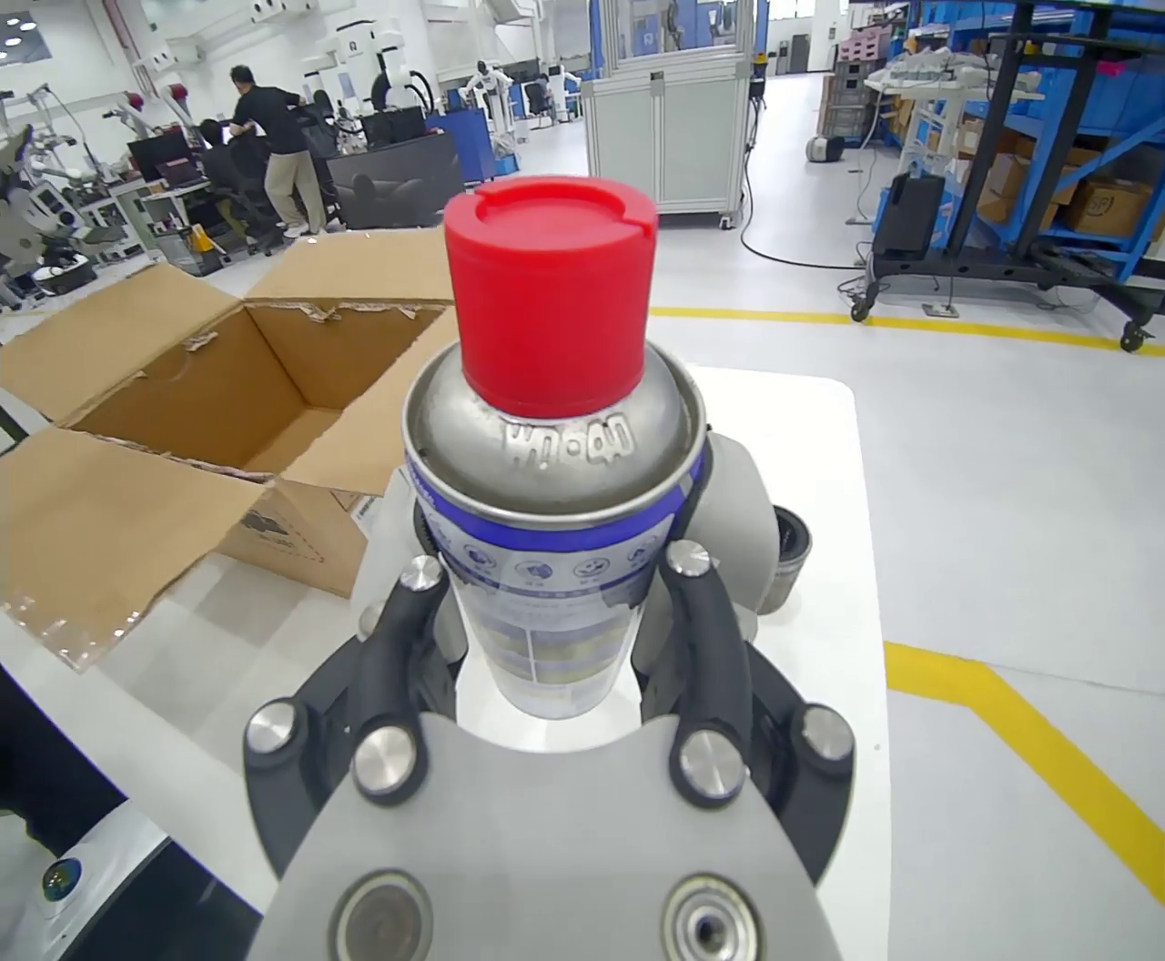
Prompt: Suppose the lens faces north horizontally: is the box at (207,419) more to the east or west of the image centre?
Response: west

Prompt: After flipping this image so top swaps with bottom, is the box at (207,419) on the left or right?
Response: left

